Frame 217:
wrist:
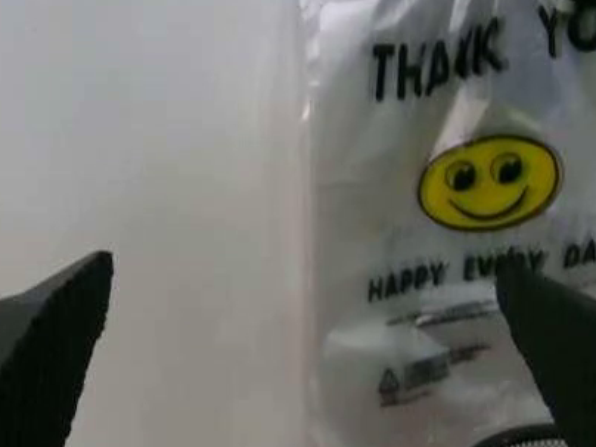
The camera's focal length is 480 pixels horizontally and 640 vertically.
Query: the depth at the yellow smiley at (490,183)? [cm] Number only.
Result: 40.7
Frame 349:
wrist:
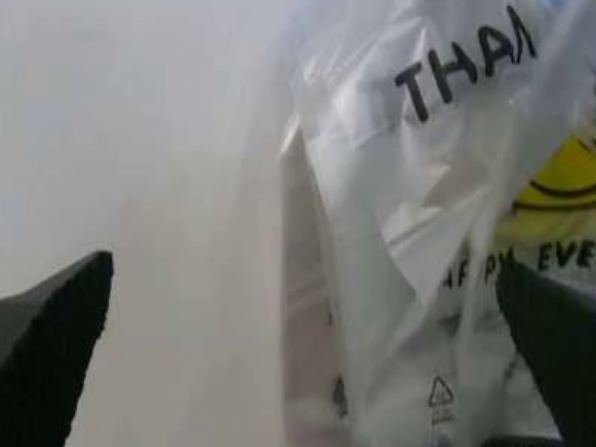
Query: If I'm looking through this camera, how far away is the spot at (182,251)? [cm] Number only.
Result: 40.4
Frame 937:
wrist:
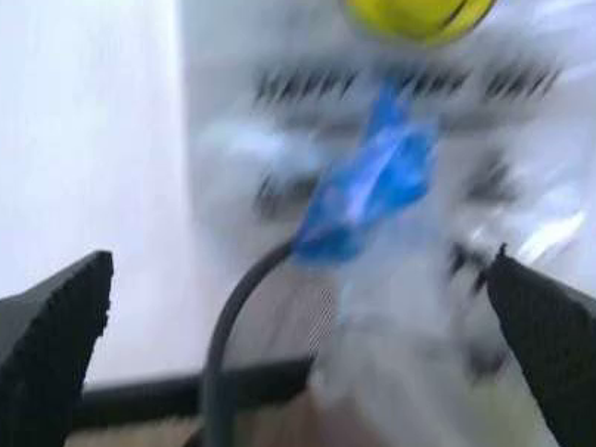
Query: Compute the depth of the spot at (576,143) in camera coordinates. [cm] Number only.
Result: 40.0
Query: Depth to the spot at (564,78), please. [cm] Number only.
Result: 37.4
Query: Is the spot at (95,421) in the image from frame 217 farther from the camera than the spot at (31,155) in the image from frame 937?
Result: yes
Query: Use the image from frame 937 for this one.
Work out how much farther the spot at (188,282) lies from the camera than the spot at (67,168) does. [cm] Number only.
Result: 7.2
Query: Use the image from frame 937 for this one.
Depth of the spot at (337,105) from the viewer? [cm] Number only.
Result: 35.4
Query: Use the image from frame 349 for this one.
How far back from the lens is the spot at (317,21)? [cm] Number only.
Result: 38.3
